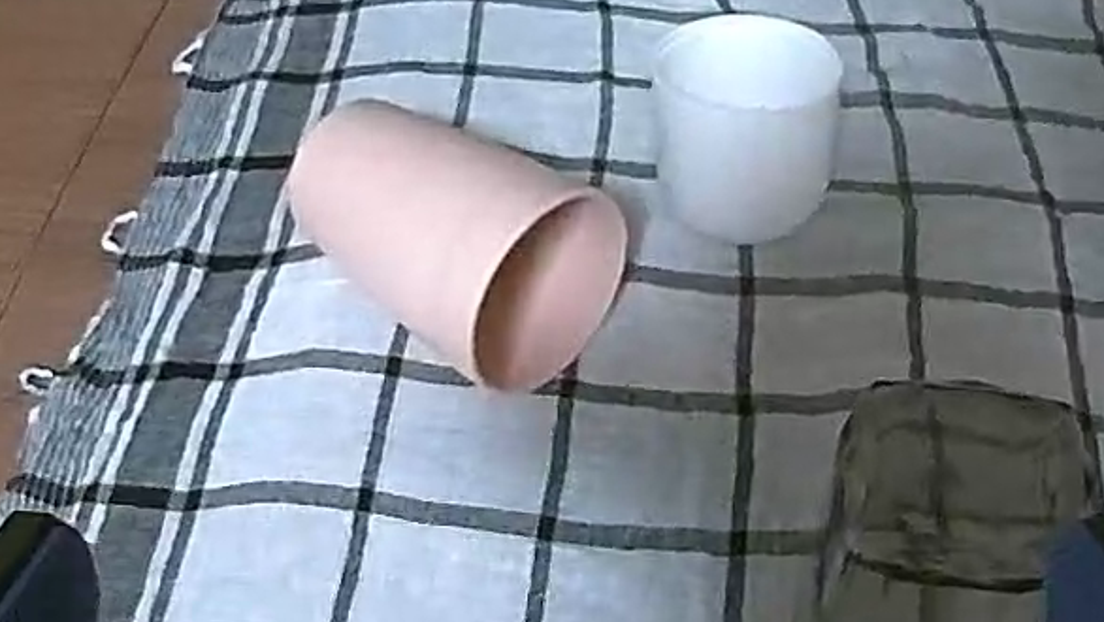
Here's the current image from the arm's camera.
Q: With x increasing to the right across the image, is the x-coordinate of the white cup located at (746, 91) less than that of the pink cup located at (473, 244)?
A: no
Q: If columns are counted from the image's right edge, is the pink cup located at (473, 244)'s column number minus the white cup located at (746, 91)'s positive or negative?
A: positive
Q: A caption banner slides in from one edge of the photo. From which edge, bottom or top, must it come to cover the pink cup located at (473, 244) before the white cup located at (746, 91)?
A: bottom
